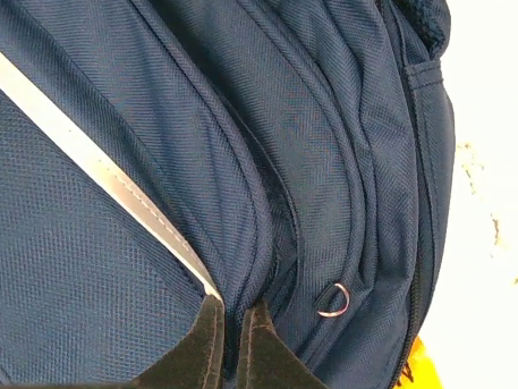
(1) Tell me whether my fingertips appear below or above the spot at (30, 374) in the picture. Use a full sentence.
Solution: In the picture, the fingertips are above the spot at (30, 374).
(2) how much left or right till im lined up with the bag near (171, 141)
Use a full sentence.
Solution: The lateral shift required before the jaws line up with the bag near (171, 141) is 1.0 inches to the left.
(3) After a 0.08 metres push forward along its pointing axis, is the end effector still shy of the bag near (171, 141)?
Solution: No.
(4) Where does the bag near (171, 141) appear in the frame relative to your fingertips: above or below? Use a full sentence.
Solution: In the frame, the bag near (171, 141) is above the fingertips.
